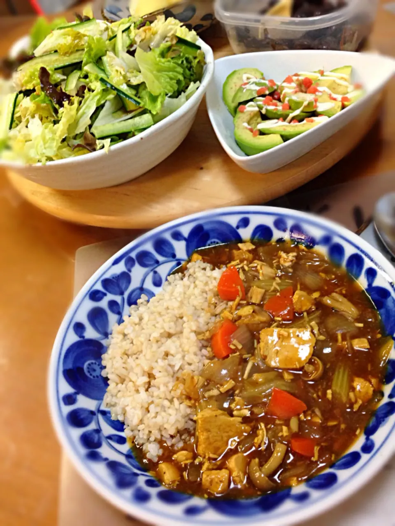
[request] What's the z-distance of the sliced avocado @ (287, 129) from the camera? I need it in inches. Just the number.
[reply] 20.8
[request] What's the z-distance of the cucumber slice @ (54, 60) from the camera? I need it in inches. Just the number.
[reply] 22.6
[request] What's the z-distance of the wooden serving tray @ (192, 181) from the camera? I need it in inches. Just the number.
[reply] 22.7
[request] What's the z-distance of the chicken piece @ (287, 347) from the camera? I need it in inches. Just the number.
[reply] 18.1
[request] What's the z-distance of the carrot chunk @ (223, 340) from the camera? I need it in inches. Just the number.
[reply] 18.8
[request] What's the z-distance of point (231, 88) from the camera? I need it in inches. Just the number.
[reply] 23.3
